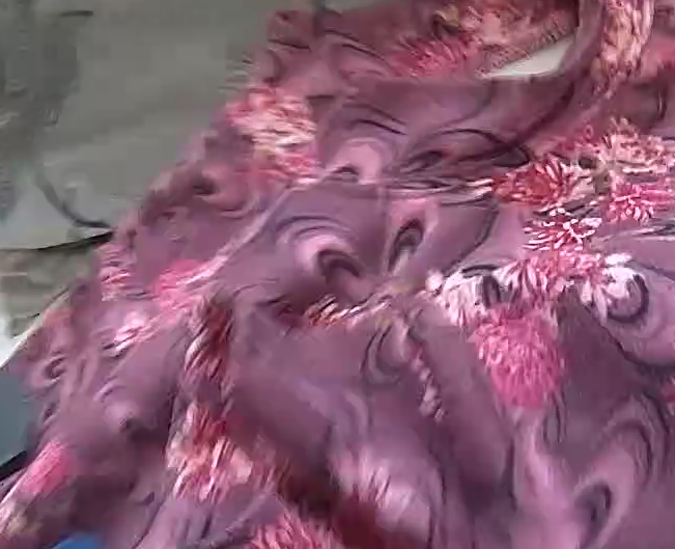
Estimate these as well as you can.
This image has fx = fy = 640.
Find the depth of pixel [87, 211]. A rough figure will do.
about 12 inches
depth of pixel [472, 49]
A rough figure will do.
about 8 inches
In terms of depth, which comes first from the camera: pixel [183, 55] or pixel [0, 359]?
pixel [183, 55]
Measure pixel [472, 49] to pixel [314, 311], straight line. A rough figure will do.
about 4 inches
